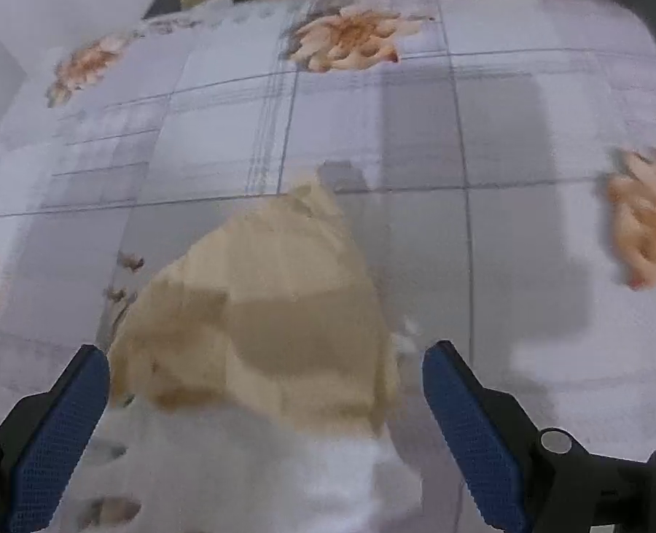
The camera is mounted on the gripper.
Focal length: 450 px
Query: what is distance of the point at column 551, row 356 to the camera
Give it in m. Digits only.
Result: 0.155
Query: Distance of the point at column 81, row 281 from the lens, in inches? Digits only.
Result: 8.9
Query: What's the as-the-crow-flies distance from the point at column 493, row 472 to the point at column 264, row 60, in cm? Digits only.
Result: 26.4
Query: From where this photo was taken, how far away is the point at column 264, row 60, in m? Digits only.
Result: 0.265
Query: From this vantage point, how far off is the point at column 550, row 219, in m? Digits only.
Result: 0.176
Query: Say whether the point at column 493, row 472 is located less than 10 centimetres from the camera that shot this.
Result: yes
